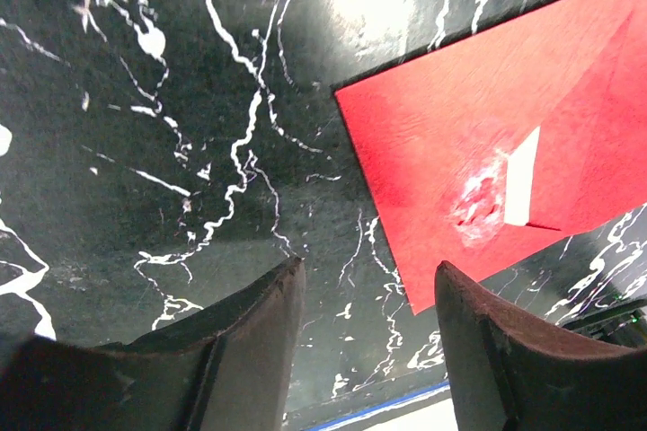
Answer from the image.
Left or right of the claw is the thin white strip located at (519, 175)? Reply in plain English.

Measured against the claw, the thin white strip located at (519, 175) lies right.

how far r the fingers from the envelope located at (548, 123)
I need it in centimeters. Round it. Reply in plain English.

The envelope located at (548, 123) sits 10 cm from the gripper's fingertips.

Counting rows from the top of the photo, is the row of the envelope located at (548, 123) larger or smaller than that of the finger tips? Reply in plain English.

The row number is smaller for the envelope located at (548, 123).

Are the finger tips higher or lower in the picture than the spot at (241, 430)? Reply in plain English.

The finger tips are higher in the picture.

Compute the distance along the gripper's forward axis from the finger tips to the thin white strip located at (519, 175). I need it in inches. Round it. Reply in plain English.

Along the tool axis, the thin white strip located at (519, 175) sits beyond the tool tip by 2 in.

